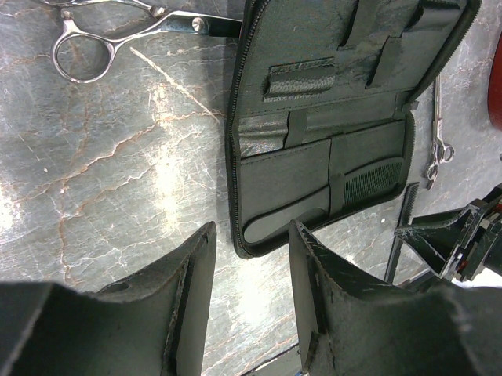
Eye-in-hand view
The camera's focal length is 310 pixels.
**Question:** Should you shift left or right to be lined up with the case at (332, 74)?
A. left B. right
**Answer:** B

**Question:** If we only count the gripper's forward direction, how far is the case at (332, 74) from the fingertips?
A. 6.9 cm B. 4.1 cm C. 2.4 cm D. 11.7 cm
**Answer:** D

